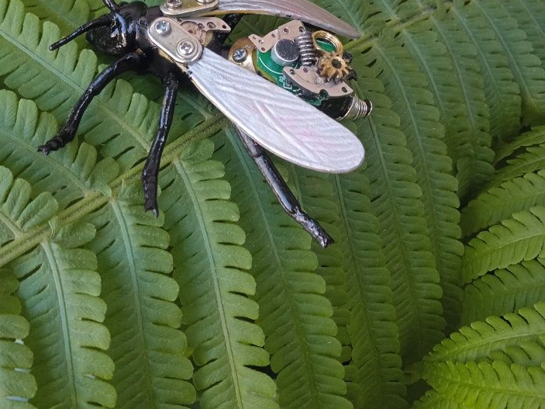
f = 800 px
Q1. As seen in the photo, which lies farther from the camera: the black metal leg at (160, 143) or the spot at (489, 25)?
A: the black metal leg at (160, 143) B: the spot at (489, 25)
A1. B: the spot at (489, 25)

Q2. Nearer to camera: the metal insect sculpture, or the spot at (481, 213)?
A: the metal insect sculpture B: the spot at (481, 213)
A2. A: the metal insect sculpture

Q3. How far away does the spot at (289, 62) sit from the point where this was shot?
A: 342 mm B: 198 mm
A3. B: 198 mm

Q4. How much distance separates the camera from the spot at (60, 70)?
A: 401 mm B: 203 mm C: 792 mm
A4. B: 203 mm

